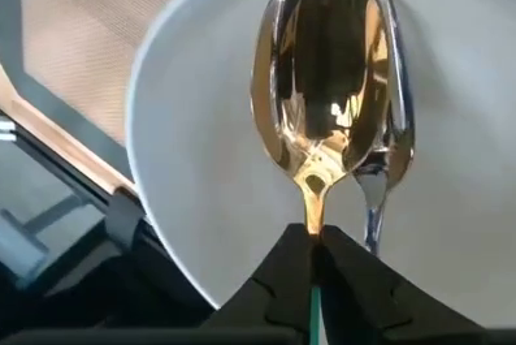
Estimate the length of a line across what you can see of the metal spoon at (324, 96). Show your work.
Actual span ≈ 3.5 cm
Edge pixels: (251, 93), (388, 100)
Span in the image = sqrt((388 - 251)^2 + (100 - 93)^2) = 137 px
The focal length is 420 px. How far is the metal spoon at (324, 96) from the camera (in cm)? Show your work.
Depth = focal length * actual span / span in the image = 420 * 3.5 / 137 = 10.7 cm
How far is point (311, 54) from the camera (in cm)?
10.1
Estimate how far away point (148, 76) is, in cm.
12.1
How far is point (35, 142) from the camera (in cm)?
31.2
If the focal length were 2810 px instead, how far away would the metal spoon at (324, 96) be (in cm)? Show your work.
Depth = focal length * actual span / span in the image = 2810 * 3.5 / 137 = 71.8 cm
